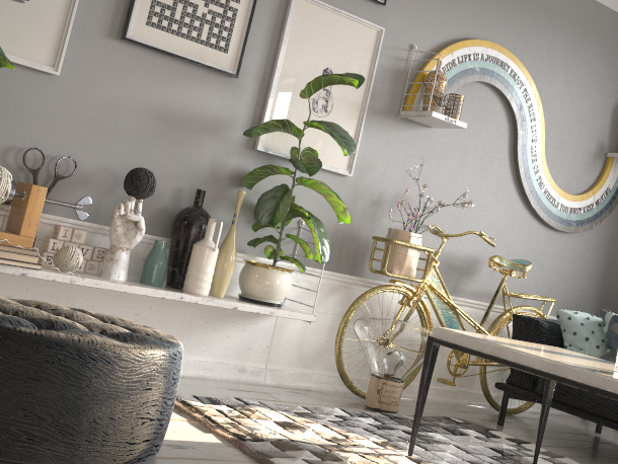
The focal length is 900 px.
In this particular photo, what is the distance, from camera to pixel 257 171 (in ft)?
13.9

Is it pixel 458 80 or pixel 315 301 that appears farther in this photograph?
pixel 458 80

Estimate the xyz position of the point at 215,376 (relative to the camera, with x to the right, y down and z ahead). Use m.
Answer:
(-0.43, 0.67, 4.31)

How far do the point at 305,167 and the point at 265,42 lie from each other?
0.69 meters

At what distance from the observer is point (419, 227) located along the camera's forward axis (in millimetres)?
4710

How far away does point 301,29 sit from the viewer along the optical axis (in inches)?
172

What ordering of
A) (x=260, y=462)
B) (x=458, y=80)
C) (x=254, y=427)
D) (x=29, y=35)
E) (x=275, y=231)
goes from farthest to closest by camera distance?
(x=458, y=80)
(x=275, y=231)
(x=29, y=35)
(x=254, y=427)
(x=260, y=462)

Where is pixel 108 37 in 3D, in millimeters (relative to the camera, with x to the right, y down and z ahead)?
(-857, -835, 3879)

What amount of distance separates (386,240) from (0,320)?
7.98 feet

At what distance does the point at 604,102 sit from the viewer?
567 cm

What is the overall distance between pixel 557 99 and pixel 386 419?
8.07 ft

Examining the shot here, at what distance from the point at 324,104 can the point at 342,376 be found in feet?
4.44

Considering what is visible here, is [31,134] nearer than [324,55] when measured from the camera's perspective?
Yes

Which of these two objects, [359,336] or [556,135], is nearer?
[359,336]

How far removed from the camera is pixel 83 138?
3876 millimetres

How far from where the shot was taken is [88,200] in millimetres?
3715

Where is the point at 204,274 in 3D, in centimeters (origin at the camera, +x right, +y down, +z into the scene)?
(-45, 18, 392)

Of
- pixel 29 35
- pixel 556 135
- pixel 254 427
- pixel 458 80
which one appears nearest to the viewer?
pixel 254 427

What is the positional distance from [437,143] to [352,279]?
3.01 ft

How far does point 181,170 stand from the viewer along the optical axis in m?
4.13

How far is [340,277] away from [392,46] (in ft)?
4.10

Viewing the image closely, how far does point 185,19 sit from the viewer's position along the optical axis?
4035 mm

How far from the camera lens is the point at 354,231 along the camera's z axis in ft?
15.4
